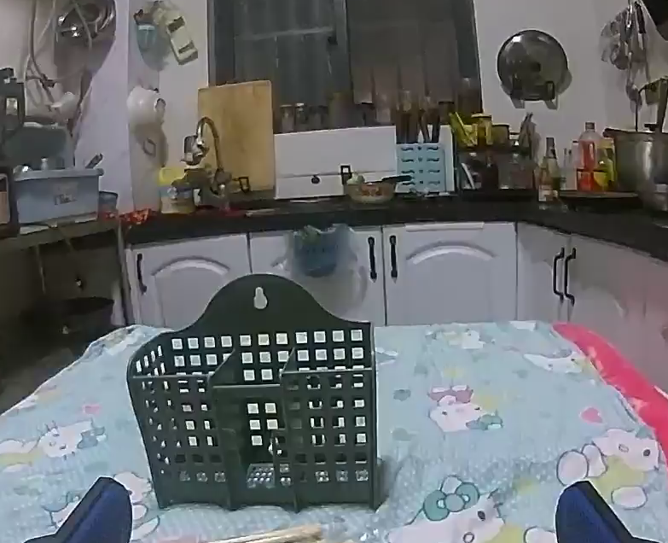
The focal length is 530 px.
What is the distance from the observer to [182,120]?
2140mm

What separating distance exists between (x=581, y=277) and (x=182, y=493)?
3.081ft

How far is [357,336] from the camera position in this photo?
1.334 ft

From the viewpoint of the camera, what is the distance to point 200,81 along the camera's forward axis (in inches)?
83.40

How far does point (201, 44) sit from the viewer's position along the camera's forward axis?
209.4 cm

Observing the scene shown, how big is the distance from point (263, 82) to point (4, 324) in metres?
1.367

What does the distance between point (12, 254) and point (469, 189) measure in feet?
5.465

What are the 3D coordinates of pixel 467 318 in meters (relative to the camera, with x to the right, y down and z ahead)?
(0.412, 0.141, 1.574)

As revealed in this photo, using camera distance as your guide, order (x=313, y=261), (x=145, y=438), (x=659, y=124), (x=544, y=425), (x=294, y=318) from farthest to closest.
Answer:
(x=313, y=261), (x=659, y=124), (x=544, y=425), (x=294, y=318), (x=145, y=438)

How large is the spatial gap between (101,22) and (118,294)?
41.54 inches

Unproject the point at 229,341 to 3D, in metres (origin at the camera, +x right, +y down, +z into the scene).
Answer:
(-0.085, 0.056, 0.415)

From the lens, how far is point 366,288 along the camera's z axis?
1601 mm

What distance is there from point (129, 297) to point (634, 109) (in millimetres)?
1921

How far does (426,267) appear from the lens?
157.1 centimetres

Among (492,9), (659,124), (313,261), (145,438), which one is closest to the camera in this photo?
(145,438)

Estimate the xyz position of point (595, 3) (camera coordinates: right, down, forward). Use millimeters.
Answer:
(1099, -1195, 1849)

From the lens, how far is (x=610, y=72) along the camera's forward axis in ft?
5.908

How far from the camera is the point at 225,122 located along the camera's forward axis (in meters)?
2.081

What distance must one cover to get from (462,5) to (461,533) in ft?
7.351

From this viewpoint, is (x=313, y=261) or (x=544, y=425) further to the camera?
(x=313, y=261)

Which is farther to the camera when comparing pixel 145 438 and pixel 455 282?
pixel 455 282

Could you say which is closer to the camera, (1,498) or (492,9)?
(1,498)

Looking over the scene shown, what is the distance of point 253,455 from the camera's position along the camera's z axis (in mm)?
375
